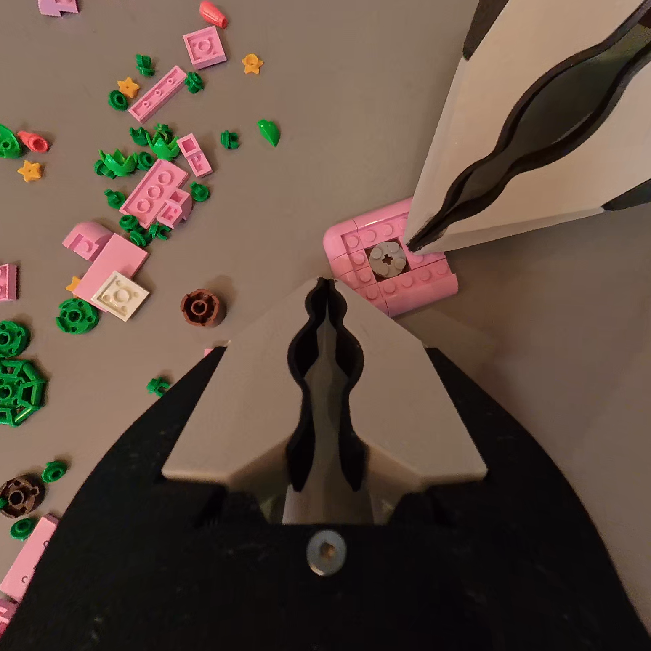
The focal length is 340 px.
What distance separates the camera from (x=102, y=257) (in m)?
0.15

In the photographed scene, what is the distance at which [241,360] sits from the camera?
9.3cm

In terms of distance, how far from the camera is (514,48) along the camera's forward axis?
3.36 inches

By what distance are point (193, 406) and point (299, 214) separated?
107 mm

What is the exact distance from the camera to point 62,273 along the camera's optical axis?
6.20 inches

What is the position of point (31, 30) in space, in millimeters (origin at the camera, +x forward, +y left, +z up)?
(169, 144, 145)

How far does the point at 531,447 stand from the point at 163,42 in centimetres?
22.6

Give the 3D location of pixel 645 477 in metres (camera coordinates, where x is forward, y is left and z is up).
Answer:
(0.141, -0.136, -0.065)

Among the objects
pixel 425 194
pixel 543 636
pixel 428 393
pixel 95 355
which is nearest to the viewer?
pixel 543 636

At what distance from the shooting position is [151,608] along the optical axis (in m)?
0.05

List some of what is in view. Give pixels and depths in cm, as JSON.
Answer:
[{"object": "grey table", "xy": [366, 49], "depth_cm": 16.4}]

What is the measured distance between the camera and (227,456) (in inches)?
2.70

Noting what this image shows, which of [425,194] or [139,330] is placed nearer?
[425,194]

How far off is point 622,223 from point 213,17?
0.21m

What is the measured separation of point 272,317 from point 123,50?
0.16m

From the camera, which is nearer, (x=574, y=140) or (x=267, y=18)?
(x=574, y=140)

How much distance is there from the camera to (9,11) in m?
0.17

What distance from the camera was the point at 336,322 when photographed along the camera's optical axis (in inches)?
5.14
